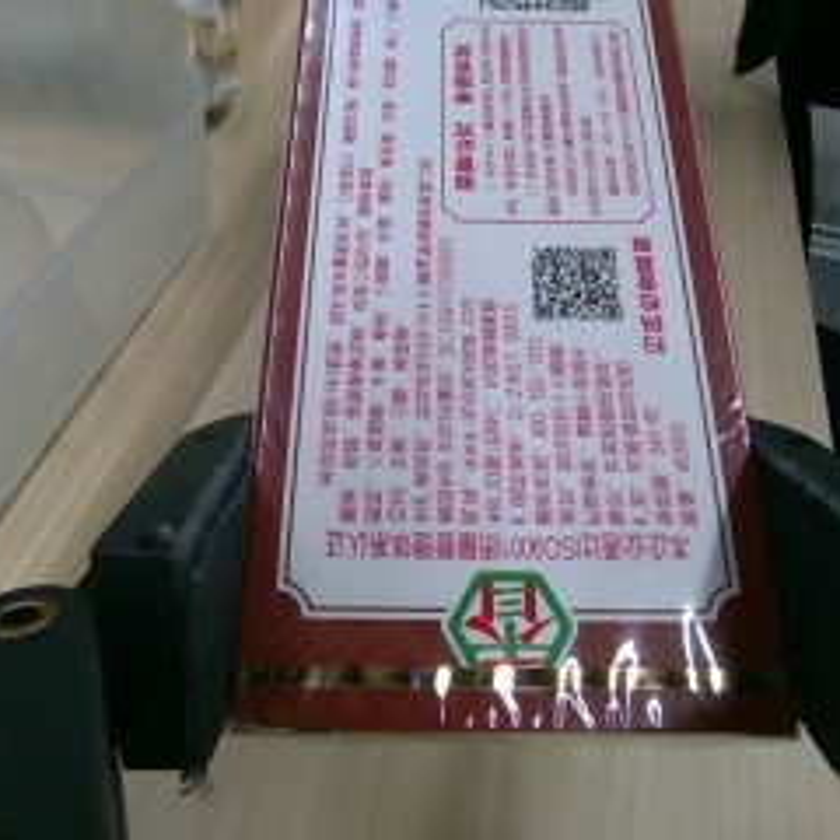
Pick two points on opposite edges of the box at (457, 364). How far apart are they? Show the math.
True span ≈ 5.1 cm
Edges: (270, 363), (735, 367)
Span in pixels = √((735 − 270)² + (367 − 363)²) = 465 px
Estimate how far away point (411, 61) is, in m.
0.103
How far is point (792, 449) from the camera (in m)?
0.080
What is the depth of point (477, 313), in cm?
8.7
